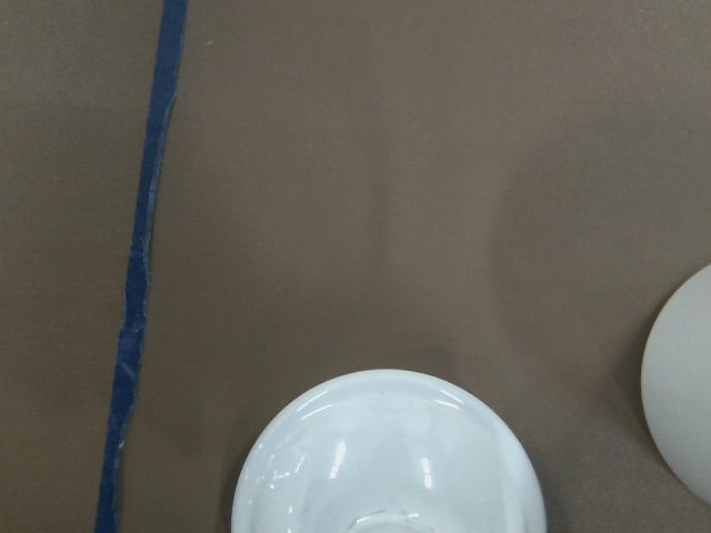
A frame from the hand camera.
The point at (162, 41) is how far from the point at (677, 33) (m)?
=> 0.193 metres
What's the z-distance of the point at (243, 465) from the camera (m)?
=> 0.178 metres
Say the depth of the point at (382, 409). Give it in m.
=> 0.171 metres
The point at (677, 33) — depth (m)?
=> 0.190 metres
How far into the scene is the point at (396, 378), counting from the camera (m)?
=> 0.174 metres
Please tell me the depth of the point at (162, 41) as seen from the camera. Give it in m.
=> 0.197 metres
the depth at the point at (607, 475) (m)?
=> 0.185 metres
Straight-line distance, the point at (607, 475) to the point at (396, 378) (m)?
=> 0.086 metres
